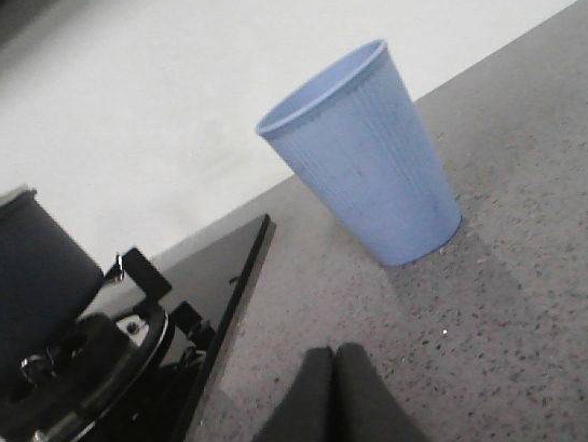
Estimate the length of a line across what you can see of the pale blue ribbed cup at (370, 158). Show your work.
Real size ≈ 12.5 cm
Edges: (314, 76), (432, 250)
Apparent size = √((432 - 314)² + (250 - 76)²) = 210 px
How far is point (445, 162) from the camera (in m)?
0.388
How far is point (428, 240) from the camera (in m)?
0.290
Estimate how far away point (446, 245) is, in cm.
29.3
